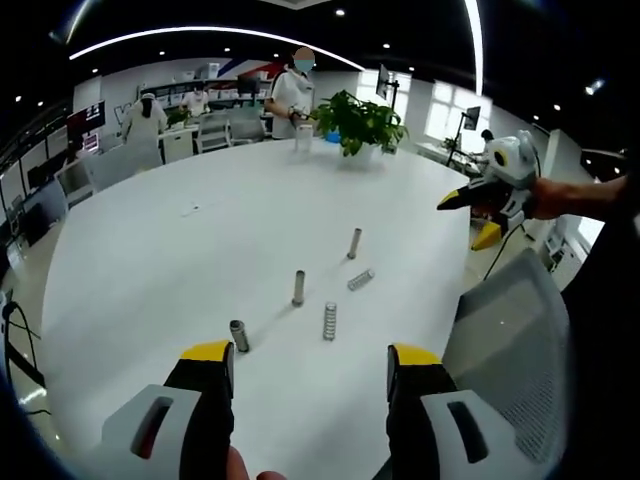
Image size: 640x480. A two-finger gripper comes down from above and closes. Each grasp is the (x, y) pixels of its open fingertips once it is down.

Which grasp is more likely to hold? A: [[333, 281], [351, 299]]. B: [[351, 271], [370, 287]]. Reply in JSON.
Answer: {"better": "B", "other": "misses"}

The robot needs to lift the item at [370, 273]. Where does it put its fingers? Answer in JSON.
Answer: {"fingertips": [[352, 272], [369, 287]]}

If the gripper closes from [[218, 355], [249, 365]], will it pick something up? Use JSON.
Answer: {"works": false, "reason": "misses"}

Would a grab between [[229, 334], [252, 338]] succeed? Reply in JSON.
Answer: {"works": true}

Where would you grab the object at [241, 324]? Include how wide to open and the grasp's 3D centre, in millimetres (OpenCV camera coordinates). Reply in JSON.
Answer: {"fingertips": [[224, 343], [256, 332]], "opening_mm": 38, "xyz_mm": [-80, 96, 205]}

